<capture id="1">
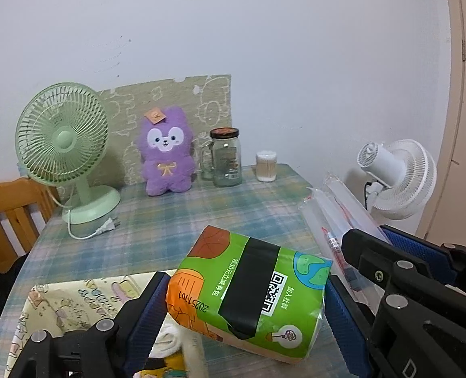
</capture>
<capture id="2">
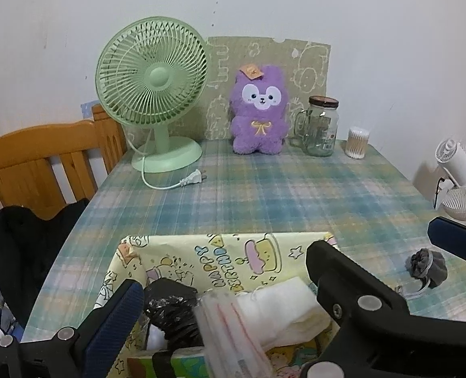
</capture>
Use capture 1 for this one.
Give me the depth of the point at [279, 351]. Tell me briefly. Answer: Somewhere near 3.4 inches.
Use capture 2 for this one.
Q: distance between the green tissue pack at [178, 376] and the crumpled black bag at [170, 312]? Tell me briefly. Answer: roughly 2.5 inches
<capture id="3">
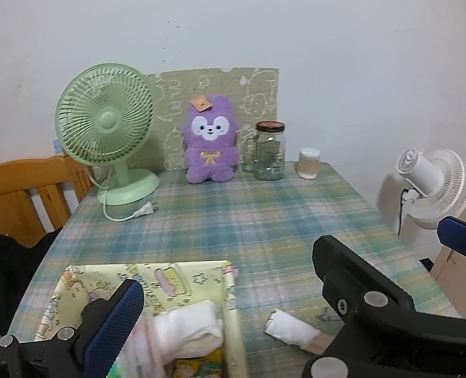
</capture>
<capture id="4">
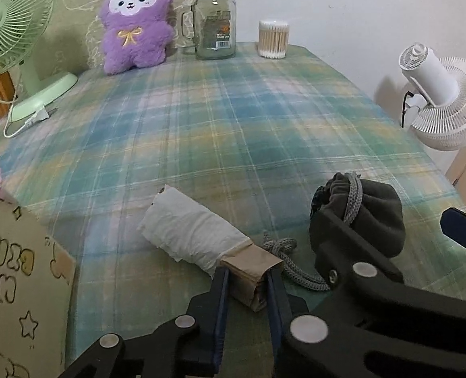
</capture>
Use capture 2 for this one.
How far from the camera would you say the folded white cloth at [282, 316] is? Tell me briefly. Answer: Looks like 6.9 inches.
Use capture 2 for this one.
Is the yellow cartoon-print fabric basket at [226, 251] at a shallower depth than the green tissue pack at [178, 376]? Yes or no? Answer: No.
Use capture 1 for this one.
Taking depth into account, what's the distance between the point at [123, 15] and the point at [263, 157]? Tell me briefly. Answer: They're about 21.5 inches apart.
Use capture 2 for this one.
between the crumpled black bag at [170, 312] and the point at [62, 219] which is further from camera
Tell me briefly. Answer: My answer is the point at [62, 219].
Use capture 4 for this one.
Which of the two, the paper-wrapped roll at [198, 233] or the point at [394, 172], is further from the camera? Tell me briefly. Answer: The more distant is the point at [394, 172].
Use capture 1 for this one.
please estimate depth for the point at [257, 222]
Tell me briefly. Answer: I'd say 19.1 inches.
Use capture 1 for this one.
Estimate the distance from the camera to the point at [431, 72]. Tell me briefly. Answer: I'd say 29.9 inches.
